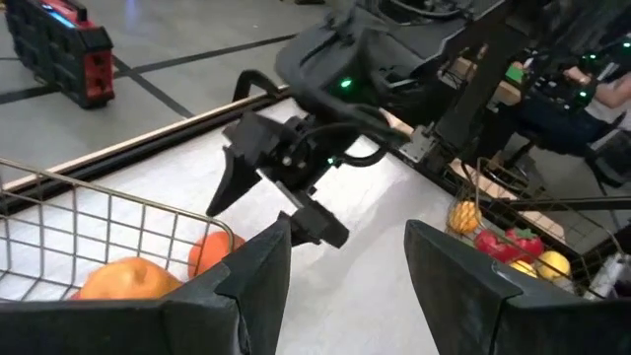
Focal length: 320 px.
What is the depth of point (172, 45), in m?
2.368
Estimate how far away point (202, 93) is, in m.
2.093
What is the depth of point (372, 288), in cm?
45.2
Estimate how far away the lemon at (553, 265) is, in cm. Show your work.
True span ≈ 4.8 cm
Edges: (553, 251), (553, 278)
Span in the image = 278 − 251 = 27 px
Depth = focal length × true span ÷ span in the image = 320 × 4.8 ÷ 27 = 56.9 cm
